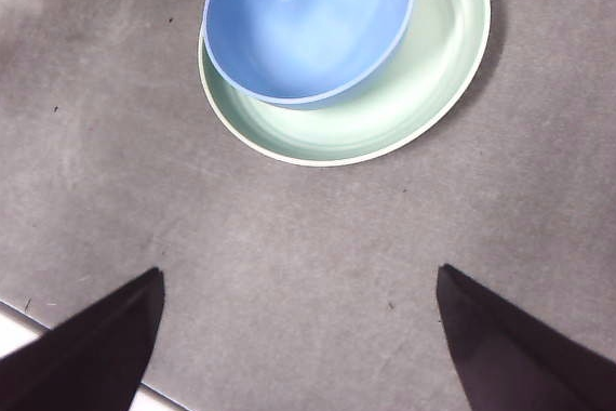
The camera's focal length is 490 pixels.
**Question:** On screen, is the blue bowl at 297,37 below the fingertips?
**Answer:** no

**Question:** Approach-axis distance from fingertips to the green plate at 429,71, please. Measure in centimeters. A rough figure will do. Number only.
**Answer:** 23

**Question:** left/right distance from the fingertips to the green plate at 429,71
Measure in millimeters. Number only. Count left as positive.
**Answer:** -87

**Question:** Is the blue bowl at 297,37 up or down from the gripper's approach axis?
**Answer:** up

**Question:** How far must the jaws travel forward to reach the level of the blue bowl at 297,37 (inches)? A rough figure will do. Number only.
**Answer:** 11

